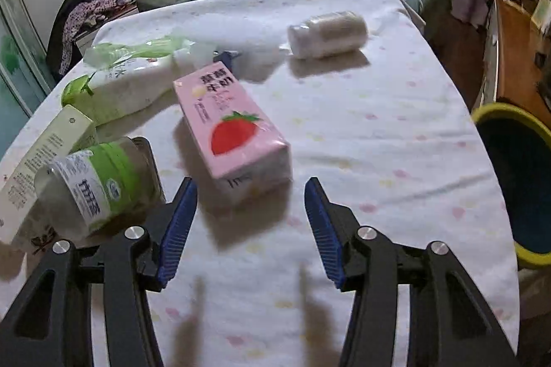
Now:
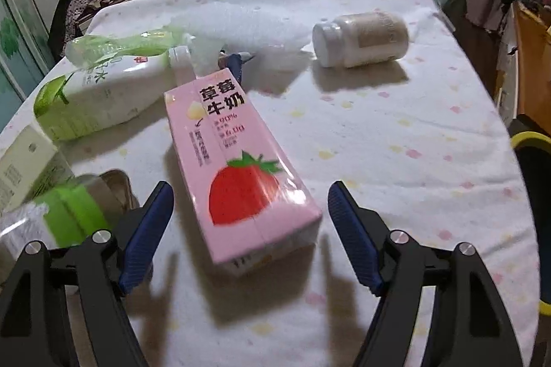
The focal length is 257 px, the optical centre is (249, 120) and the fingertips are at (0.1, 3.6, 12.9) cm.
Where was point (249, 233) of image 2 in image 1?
[239, 157]
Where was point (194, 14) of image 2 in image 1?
[191, 25]
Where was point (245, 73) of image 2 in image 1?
[235, 67]
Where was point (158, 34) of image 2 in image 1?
[160, 43]
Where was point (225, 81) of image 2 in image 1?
[219, 70]
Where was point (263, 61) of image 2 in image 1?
[248, 58]
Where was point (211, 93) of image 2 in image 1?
[209, 78]
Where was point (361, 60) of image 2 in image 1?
[327, 51]
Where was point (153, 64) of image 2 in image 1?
[162, 63]
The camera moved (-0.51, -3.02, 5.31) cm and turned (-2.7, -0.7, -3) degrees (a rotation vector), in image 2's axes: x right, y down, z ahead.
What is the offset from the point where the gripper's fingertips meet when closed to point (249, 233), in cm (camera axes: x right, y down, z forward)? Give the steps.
In image 1: (239, 157)
Lens distortion: too large to triangulate
Depth by eye ≈ 9.5 cm
Right of the camera ≈ 0.0 cm
Down from the camera ≈ 4.5 cm
Offset = (right, down, depth) - fingertips = (0.0, 4.5, 9.5) - (0.1, 3.6, 12.9) = (-0.1, 0.9, -3.4) cm
Between the fingers? maybe
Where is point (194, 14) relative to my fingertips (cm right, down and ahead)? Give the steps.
In image 1: (191, 25)
Lens distortion: small
With the camera's turn undone = (191, 25) rotated by (2.7, 0.7, 3) degrees = (199, 8)
Disparity in y = 8 - 14 = -6 px, too small to triangulate
Depth by eye ≈ 26.9 cm
Right of the camera ≈ -6.2 cm
Down from the camera ≈ -12.0 cm
Offset = (right, down, depth) - fingertips = (-6.2, -12.0, 26.9) - (0.1, 3.6, 12.9) = (-6.3, -15.6, 14.0) cm
Between the fingers? no
